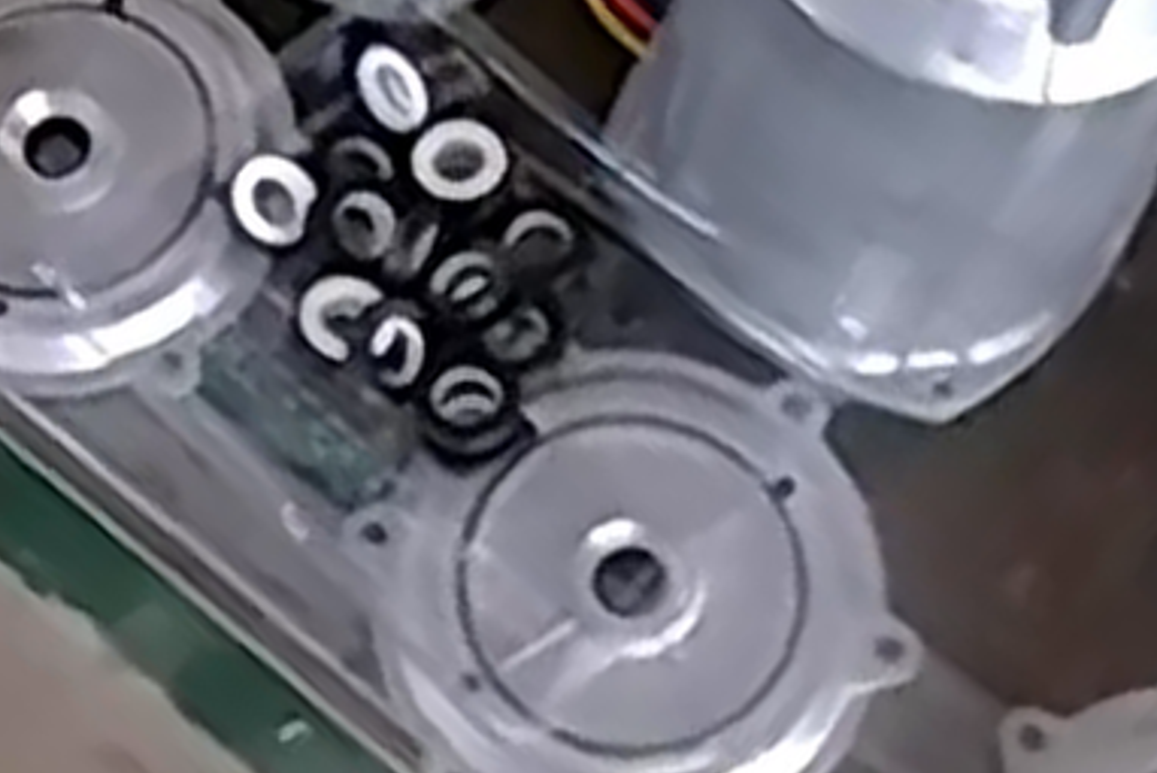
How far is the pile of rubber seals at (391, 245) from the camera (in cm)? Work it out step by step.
Edge pixels: (229, 183), (527, 421)
Real span: about 10.0 cm
Apparent span = sqrt((527 - 229)^2 + (421 - 183)^2) = 381 px
Focal length: about 2420 px
Depth = focal length * real span / apparent span = 2420 * 10.0 / 381 = 63.5 cm
